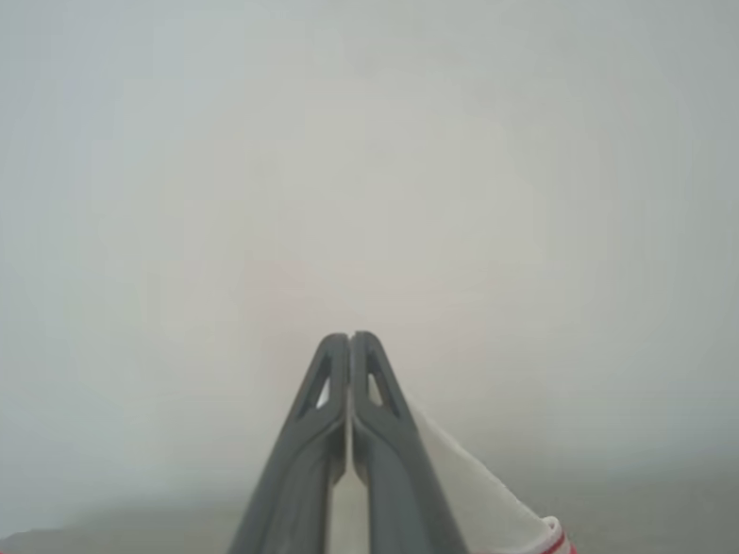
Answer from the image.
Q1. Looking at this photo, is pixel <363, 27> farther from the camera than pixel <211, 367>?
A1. nope

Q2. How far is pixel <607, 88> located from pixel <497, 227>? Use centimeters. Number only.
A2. 14.1

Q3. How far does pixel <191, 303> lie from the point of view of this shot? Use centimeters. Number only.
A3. 54.7

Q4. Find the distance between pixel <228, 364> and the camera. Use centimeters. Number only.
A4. 56.6

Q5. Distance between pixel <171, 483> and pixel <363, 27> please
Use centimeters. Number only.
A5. 64.9

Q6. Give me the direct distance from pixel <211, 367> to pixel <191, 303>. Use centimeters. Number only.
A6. 8.8

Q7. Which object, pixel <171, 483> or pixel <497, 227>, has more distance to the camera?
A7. pixel <171, 483>

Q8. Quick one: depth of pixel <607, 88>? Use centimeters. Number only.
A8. 39.8

